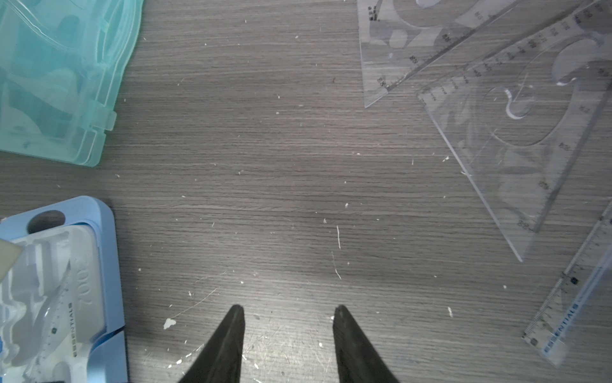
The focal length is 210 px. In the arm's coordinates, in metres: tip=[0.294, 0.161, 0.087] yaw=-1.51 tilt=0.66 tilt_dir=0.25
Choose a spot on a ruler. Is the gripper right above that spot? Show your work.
Ruler: pixel (547, 331)
Going straight down, the gripper lands at: (310, 280)
Error right in the image ≈ 0.162 m
Error up in the image ≈ -0.026 m
Image right, in the arm's axes = (cos(yaw), sin(yaw)) = (cos(-1.51), sin(-1.51)) = (0.061, -0.998)
Image up, in the arm's axes = (-sin(yaw), cos(yaw)) = (0.998, 0.061)
Move = error right · image right + error up · image up = 0.162 · (0.061, -0.998) + (-0.026) · (0.998, 0.061) = (-0.016, -0.163) m
New position = tip + move = (0.294, 0.161) + (-0.016, -0.163) = (0.278, -0.002) m
Length of the move = √((-0.016)² + (-0.163)²) = 0.164 m
Lined up (within 0.02 m)? 0.164 ≥ 0.02, so no
